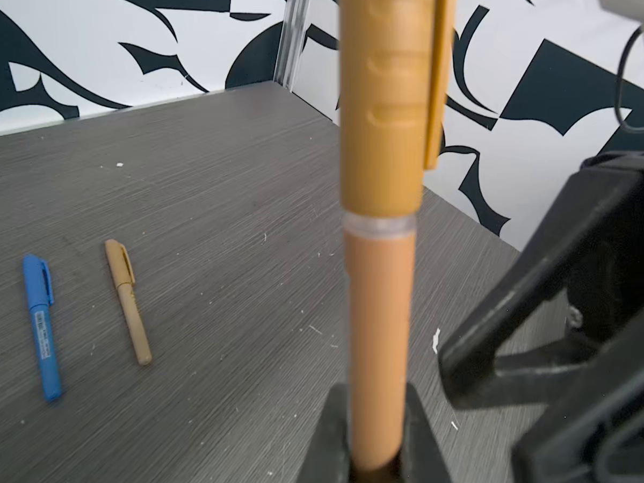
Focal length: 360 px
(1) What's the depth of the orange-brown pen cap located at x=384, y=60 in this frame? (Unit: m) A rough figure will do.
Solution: It's about 0.04 m away.
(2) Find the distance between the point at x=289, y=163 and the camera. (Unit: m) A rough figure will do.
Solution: The camera is 0.61 m from the point at x=289, y=163.
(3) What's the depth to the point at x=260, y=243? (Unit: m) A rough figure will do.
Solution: Close to 0.48 m.
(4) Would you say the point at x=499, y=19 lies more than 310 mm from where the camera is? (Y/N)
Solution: Y
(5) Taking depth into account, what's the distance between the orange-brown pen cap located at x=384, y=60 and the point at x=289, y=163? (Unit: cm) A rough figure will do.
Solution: I get 58 cm.
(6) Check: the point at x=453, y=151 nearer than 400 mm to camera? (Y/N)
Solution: N
